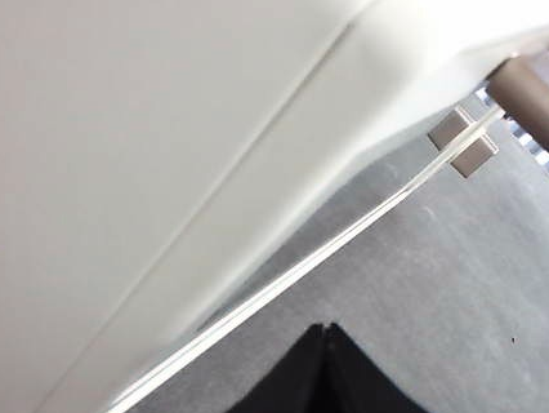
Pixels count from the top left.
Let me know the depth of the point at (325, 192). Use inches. Looks like 4.1 in.
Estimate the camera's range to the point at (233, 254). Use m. It's roughly 0.111 m from the lens.
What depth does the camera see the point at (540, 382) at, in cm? I'd estimate 42.2 cm.
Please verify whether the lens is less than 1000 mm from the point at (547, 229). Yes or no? yes
